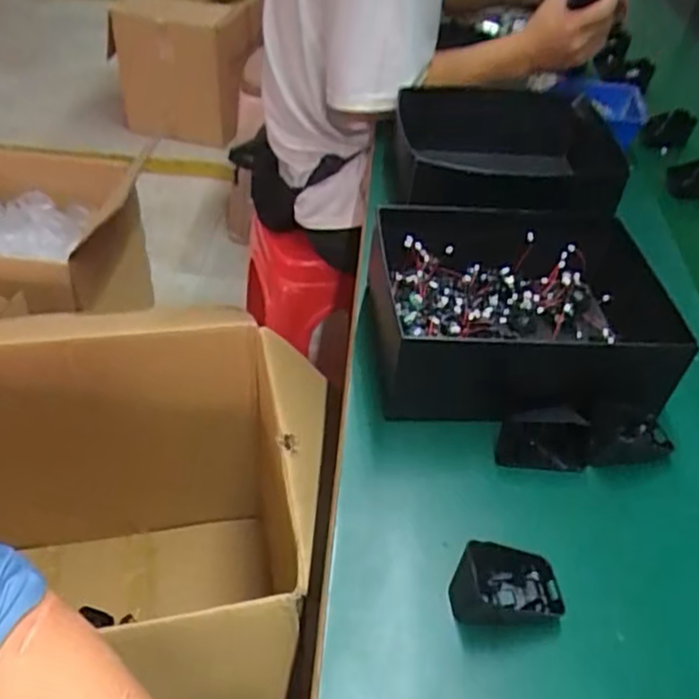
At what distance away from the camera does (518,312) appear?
2.068 ft

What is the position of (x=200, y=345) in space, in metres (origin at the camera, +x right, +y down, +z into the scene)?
(-0.173, -0.005, 0.801)

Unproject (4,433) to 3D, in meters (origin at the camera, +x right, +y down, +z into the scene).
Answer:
(-0.423, 0.103, 0.850)

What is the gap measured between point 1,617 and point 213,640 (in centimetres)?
25.0

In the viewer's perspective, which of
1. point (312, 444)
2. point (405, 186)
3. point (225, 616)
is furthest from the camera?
point (312, 444)

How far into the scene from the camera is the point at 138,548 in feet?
3.298

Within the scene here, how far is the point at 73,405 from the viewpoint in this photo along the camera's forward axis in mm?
835

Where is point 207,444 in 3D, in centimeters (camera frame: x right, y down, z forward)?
(-18.6, 12.4, 90.6)

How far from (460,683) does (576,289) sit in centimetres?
36.1

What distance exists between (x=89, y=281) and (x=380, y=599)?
2.794 ft

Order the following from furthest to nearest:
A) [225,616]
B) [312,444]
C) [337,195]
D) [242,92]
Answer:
[242,92] → [337,195] → [312,444] → [225,616]

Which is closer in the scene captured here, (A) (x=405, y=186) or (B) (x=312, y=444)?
(A) (x=405, y=186)

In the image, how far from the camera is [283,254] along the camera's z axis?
3.535 feet

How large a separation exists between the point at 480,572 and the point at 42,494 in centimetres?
68.7

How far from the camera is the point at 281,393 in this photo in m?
0.852

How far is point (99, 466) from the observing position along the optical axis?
2.978 ft

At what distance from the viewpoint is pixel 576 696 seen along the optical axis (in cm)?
41.4

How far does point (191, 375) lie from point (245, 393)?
6.8cm

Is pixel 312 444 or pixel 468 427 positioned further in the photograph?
pixel 312 444

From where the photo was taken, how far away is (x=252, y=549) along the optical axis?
1011 mm

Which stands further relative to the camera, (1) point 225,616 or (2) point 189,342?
(2) point 189,342

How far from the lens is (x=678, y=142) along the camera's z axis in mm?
888

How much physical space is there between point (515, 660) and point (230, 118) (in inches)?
52.19
